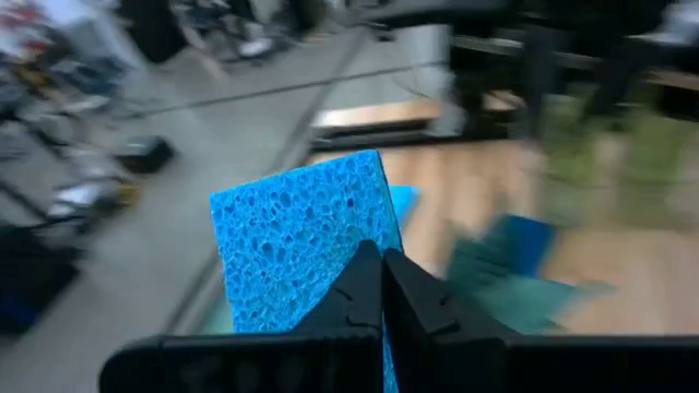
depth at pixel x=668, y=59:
22.3 cm.
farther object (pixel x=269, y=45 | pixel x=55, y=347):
Pixel x=269, y=45.
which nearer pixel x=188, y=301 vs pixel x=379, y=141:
Pixel x=379, y=141.
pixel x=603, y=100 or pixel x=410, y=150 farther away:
Pixel x=410, y=150.
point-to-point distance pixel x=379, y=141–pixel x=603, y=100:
53.3 cm.
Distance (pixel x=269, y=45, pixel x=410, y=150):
397.3 cm.
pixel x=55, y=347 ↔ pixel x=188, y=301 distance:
78.5 cm.
